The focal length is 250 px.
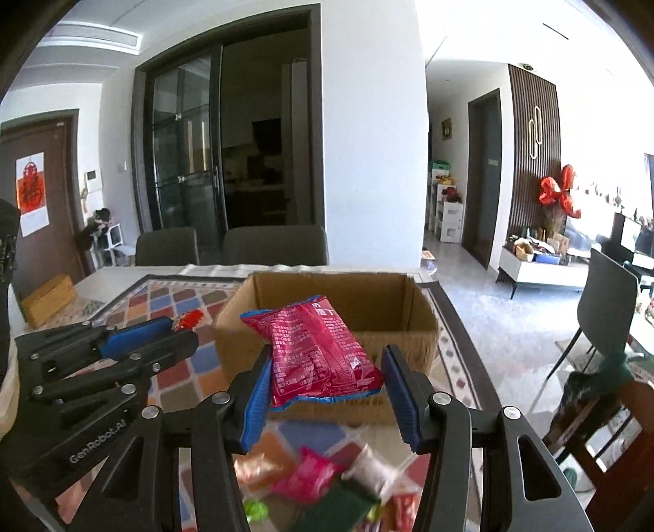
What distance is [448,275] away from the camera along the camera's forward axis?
2.427 meters

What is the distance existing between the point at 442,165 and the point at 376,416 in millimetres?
4191

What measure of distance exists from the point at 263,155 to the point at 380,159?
6.715 ft

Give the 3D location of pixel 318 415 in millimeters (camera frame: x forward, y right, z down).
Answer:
(280, -15, 163)

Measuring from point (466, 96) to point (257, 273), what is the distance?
374.3 centimetres

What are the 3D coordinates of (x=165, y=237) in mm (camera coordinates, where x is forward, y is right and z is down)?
(913, -716, -192)

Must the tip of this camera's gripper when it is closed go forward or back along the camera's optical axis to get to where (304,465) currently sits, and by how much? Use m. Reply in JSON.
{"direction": "forward", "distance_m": 0.085}

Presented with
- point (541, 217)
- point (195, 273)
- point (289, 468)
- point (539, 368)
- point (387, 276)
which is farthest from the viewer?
point (541, 217)

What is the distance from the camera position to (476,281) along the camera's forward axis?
228.1cm

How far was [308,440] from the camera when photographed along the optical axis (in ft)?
0.886

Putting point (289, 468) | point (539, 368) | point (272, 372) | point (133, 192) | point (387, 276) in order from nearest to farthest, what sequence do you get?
point (272, 372), point (289, 468), point (387, 276), point (539, 368), point (133, 192)

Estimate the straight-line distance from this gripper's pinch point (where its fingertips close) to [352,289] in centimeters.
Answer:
23.3

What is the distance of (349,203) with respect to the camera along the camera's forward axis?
4.612ft

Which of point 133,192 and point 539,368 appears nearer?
point 539,368

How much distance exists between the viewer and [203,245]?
69.78 inches

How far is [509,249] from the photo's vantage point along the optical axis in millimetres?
1931

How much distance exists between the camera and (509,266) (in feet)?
6.338

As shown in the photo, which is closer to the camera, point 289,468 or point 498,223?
point 289,468

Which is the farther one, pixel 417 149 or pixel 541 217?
pixel 541 217

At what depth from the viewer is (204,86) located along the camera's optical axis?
47.72 inches

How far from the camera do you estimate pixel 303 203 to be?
1.610 meters

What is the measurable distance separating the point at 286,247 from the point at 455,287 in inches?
75.71

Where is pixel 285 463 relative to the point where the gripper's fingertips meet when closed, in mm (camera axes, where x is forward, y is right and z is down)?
(109, -54, 177)

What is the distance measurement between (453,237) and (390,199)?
2.478m

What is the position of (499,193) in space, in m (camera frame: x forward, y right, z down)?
(2.202, 1.860, -0.973)

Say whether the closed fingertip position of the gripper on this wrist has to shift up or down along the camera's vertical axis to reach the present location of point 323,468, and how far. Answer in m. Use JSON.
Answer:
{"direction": "down", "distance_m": 0.160}

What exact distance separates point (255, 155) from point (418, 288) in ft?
10.146
